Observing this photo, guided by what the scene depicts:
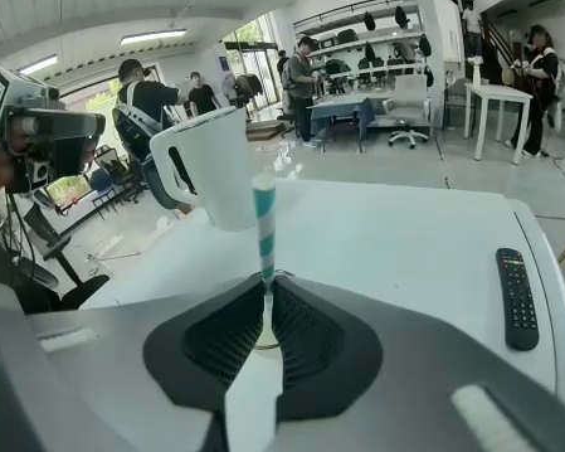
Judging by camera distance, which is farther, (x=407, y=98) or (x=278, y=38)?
(x=278, y=38)

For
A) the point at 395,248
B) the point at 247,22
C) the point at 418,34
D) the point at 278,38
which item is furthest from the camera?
the point at 278,38

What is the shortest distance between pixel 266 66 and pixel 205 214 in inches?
229.98

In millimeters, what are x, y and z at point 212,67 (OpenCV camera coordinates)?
(-1934, -4258, 3883)

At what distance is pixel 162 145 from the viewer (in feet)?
0.992

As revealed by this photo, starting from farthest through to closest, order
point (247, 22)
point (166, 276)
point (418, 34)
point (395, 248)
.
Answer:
point (247, 22) → point (418, 34) → point (166, 276) → point (395, 248)

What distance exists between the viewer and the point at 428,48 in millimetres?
1400

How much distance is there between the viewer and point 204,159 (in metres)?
0.311

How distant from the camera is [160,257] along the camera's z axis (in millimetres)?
399

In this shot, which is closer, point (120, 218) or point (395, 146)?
point (395, 146)

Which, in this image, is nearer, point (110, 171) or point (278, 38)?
point (110, 171)

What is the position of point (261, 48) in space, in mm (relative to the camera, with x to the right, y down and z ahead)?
(-565, -4941, 3927)

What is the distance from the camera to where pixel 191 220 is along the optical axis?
0.483 meters

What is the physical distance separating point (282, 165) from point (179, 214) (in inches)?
60.33

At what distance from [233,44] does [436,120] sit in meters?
5.492

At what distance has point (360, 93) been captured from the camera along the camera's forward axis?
228.0 centimetres

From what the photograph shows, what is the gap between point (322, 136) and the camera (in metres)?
2.795

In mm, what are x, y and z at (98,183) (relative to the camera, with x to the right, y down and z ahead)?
(-3453, -639, 2655)

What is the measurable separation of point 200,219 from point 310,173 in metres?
1.871

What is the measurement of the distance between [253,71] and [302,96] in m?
3.479

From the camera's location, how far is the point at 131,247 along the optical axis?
6.700ft

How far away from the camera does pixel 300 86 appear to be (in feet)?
6.925

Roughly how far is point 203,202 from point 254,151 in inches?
121.56
